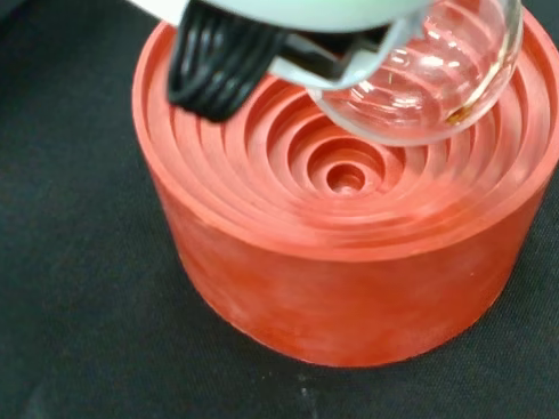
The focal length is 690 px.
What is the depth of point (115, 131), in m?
0.206
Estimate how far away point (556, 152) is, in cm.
14.1
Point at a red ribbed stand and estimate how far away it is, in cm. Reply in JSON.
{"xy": [347, 250], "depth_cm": 12.8}
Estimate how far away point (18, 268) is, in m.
0.178
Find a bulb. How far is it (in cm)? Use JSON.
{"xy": [436, 85], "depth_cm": 14.4}
